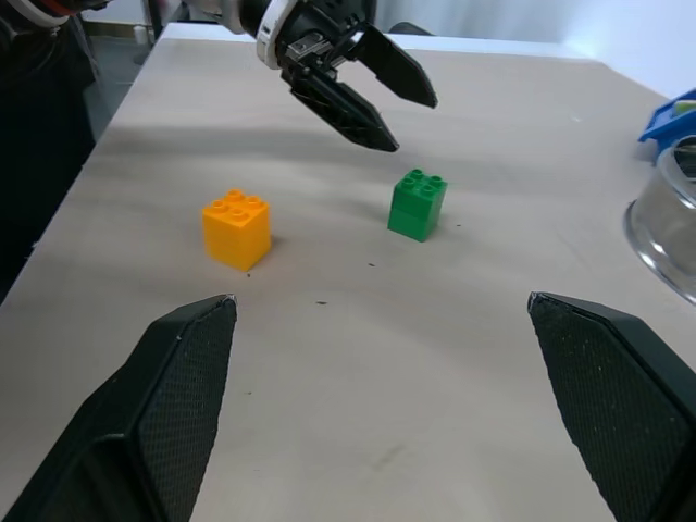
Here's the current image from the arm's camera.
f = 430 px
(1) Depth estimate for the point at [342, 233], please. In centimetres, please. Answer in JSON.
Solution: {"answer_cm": 31.1}
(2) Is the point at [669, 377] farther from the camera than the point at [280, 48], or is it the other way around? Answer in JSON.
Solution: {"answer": "point at [280, 48]"}
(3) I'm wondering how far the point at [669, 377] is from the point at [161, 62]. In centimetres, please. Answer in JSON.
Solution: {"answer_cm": 64.2}
